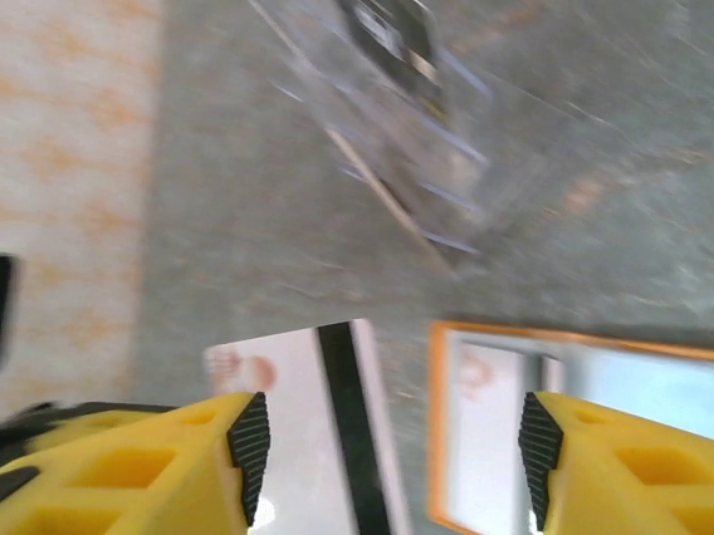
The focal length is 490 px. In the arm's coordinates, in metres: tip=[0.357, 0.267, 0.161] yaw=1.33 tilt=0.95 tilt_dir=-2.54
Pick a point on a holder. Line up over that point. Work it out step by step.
Holder: at (439, 435)
Going straight down, the gripper lands at: (649, 351)
Offset right in the image ≈ -0.107 m
Offset up in the image ≈ -0.052 m
Image right, in the arm's axes = (cos(yaw), sin(yaw)) = (cos(1.33), sin(1.33)) = (0.238, 0.971)
Image up, in the arm's axes = (-sin(yaw), cos(yaw)) = (-0.971, 0.238)
Move = offset right × image right + offset up × image up = -0.107 × (0.238, 0.971) + (-0.052) × (-0.971, 0.238) = (0.025, -0.116) m
Goal = tip + move = (0.357, 0.267) + (0.025, -0.116) = (0.382, 0.151) m
Distance to move = √(0.025² + (-0.116)²) = 0.119 m
Lined up before the move (within 0.02 m)? 0.119 ≥ 0.02, so no
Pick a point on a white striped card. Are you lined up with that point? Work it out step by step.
White striped card: at (299, 435)
Going straight down, the gripper lands at: (649, 351)
Offset right in the image ≈ -0.073 m
Offset up in the image ≈ -0.024 m
Image right, in the arm's axes = (cos(yaw), sin(yaw)) = (cos(1.33), sin(1.33)) = (0.238, 0.971)
Image up, in the arm's axes = (-sin(yaw), cos(yaw)) = (-0.971, 0.238)
Move = offset right × image right + offset up × image up = -0.073 × (0.238, 0.971) + (-0.024) × (-0.971, 0.238) = (0.006, -0.077) m
Goal = tip + move = (0.357, 0.267) + (0.006, -0.077) = (0.363, 0.190) m
Distance to move = √(0.006² + (-0.077)²) = 0.077 m
Lined up (within 0.02 m)? 0.077 ≥ 0.02, so no
